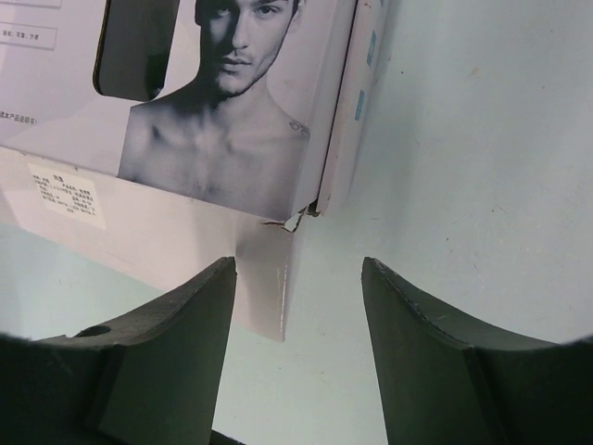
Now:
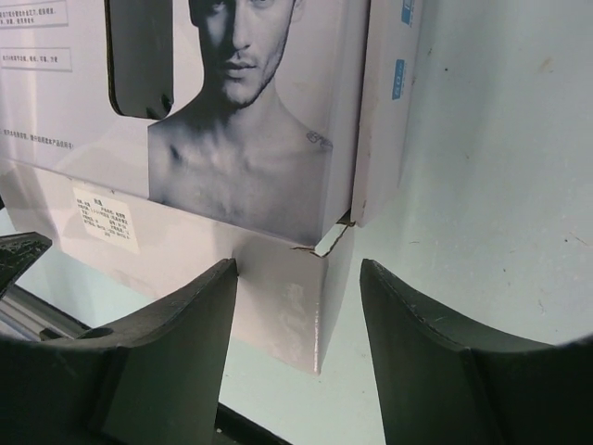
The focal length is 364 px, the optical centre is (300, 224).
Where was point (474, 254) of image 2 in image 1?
[423, 227]
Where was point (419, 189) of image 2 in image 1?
[378, 172]
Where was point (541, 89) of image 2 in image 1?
[471, 90]
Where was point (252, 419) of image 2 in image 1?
hidden
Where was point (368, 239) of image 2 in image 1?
[333, 219]
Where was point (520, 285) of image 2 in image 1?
[459, 251]
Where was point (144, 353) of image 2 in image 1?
on the gripper
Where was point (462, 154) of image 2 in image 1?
[414, 141]
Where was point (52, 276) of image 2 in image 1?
out of view
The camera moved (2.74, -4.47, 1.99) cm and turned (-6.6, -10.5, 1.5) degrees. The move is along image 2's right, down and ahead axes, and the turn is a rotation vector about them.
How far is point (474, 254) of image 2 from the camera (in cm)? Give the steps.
Same point in image 1: (423, 227)
Lens distortion: small
With the camera's turn undone = (423, 227) rotated by (6.6, 10.5, -1.5) degrees = (504, 179)
Parallax in y = 179 - 254 = -75 px
Pixels from centre = 179 - 224 = -45 px
Depth = (focal length * move down - pixels from centre * move ahead) / parallax = (364 * (-4.47) - (-45) * 1.99) / (-75) = (-1627.08 - (-89.55)) / (-75) = -1537.53 / (-75) = 20.5 cm
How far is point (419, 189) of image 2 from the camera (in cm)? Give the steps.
Same point in image 1: (378, 172)
Lens distortion: small
With the camera's turn undone = (378, 172) rotated by (6.6, 10.5, -1.5) degrees = (452, 121)
Parallax in y = 121 - 189 = -68 px
Pixels from centre = 121 - 224 = -103 px
Depth = (focal length * move down - pixels from centre * move ahead) / parallax = (364 * (-4.47) - (-103) * 1.99) / (-68) = (-1627.08 - (-204.97)) / (-68) = -1422.11 / (-68) = 20.9 cm
